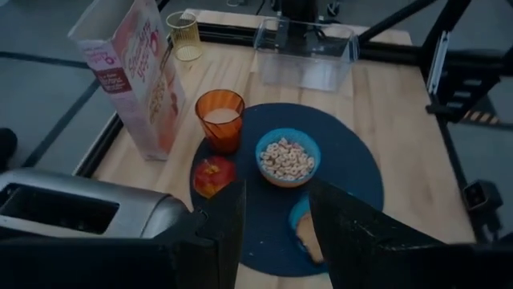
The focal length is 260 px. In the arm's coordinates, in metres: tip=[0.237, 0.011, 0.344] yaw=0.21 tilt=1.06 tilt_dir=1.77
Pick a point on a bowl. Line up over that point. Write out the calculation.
Bowl: at (294, 136)
Spot straight below the gripper: below the image
Offset right in the image: about 0.067 m
Offset up in the image: about 0.300 m
Image right, in the arm's axes = (cos(yaw), sin(yaw)) = (cos(0.21), sin(0.21)) = (0.978, 0.208)
Image up, in the arm's axes = (-sin(yaw), cos(yaw)) = (-0.208, 0.978)
Move = offset right * image right + offset up * image up = 0.067 * (0.978, 0.208) + 0.300 * (-0.208, 0.978) = (0.003, 0.307) m
New position = tip + move = (0.237, 0.011) + (0.003, 0.307) = (0.240, 0.318) m
Length of the move = sqrt(0.003^2 + 0.307^2) = 0.307 m
Lined up before the move (within 0.02 m)? 0.307 >= 0.02, so no
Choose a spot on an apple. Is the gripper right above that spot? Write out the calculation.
Apple: at (214, 171)
Spot straight below the gripper: below the image
Offset right in the image: about -0.079 m
Offset up in the image: about 0.193 m
Image right, in the arm's axes = (cos(yaw), sin(yaw)) = (cos(0.21), sin(0.21)) = (0.978, 0.208)
Image up, in the arm's axes = (-sin(yaw), cos(yaw)) = (-0.208, 0.978)
Move = offset right * image right + offset up * image up = -0.079 * (0.978, 0.208) + 0.193 * (-0.208, 0.978) = (-0.117, 0.172) m
New position = tip + move = (0.237, 0.011) + (-0.117, 0.172) = (0.120, 0.183) m
Length of the move = sqrt((-0.117)^2 + 0.172^2) = 0.208 m
Lined up (within 0.02 m)? 0.208 >= 0.02, so no
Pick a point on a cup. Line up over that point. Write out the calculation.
Cup: at (220, 104)
Spot straight below the gripper: below the image
Offset right in the image: about -0.084 m
Offset up in the image: about 0.351 m
Image right, in the arm's axes = (cos(yaw), sin(yaw)) = (cos(0.21), sin(0.21)) = (0.978, 0.208)
Image up, in the arm's axes = (-sin(yaw), cos(yaw)) = (-0.208, 0.978)
Move = offset right * image right + offset up * image up = -0.084 * (0.978, 0.208) + 0.351 * (-0.208, 0.978) = (-0.155, 0.326) m
New position = tip + move = (0.237, 0.011) + (-0.155, 0.326) = (0.082, 0.337) m
Length of the move = sqrt((-0.155)^2 + 0.326^2) = 0.361 m
Lined up before the move (within 0.02 m)? 0.361 >= 0.02, so no
